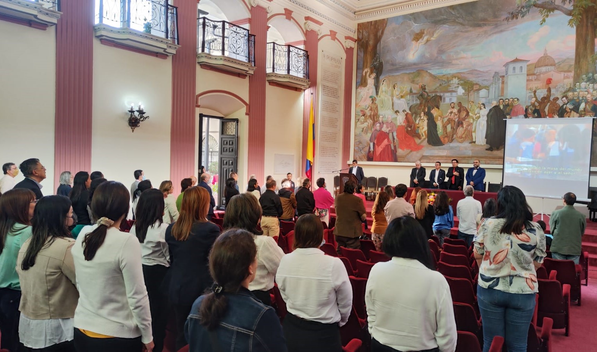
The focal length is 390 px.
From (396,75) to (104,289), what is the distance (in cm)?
1321

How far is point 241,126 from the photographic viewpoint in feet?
36.5

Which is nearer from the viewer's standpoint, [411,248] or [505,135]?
[411,248]

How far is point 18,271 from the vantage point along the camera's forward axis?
6.52ft

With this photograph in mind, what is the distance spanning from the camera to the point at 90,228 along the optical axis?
1.88 meters

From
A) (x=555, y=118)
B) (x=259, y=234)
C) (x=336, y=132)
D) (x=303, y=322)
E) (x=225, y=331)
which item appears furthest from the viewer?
(x=336, y=132)

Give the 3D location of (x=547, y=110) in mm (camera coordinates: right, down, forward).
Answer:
(7079, -1864, 11023)

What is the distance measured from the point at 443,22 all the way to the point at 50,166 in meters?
12.0

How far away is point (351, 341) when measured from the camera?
2.13 m

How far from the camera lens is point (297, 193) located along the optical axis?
6586 millimetres

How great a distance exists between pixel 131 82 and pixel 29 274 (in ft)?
23.8

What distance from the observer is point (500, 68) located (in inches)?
466

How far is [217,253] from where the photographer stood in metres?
1.32

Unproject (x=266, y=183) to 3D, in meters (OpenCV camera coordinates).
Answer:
(-0.46, 0.11, 5.65)

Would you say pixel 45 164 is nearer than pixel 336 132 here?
Yes

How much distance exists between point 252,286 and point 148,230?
90cm

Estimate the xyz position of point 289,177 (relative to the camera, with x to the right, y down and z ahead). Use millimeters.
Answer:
(-233, 46, 10023)

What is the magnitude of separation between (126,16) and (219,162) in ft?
15.3

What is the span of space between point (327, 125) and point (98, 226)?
1223cm

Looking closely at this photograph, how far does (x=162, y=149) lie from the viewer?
9023 mm

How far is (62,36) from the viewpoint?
719 cm

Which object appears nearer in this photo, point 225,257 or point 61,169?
point 225,257

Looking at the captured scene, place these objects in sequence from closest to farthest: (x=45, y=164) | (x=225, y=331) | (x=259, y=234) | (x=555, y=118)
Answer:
(x=225, y=331), (x=259, y=234), (x=45, y=164), (x=555, y=118)
